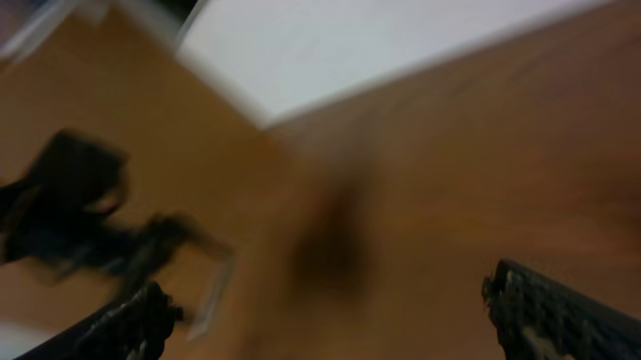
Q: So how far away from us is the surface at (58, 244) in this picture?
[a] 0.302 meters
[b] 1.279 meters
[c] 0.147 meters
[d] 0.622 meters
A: a
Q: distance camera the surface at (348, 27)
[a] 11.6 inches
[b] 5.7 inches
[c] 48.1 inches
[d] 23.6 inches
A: d
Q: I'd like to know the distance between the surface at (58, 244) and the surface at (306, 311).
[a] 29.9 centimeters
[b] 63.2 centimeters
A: a
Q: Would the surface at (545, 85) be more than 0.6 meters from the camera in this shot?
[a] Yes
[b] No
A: b
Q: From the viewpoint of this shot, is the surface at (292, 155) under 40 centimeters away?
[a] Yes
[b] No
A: b
